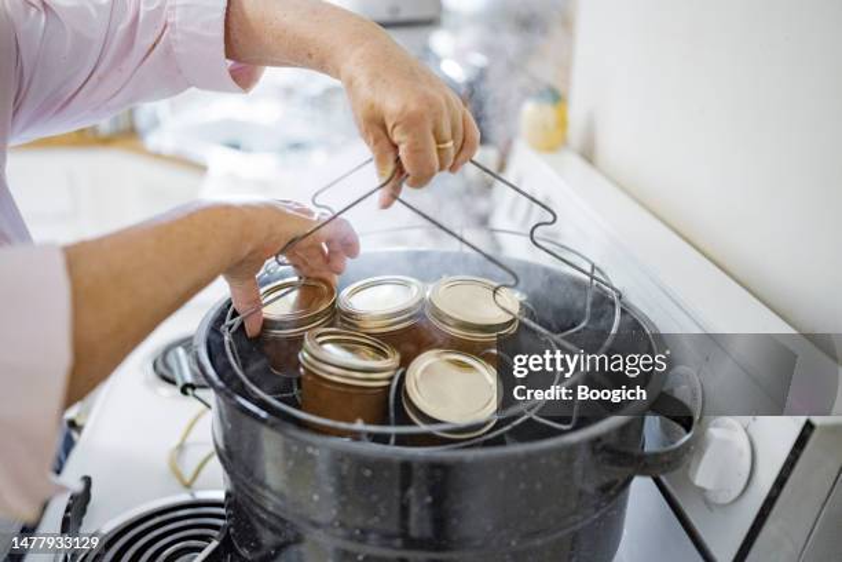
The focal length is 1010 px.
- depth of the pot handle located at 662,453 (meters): 0.808
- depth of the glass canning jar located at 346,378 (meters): 0.833
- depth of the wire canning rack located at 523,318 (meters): 0.889
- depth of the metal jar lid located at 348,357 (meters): 0.858
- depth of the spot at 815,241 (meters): 0.951
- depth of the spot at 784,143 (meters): 0.983
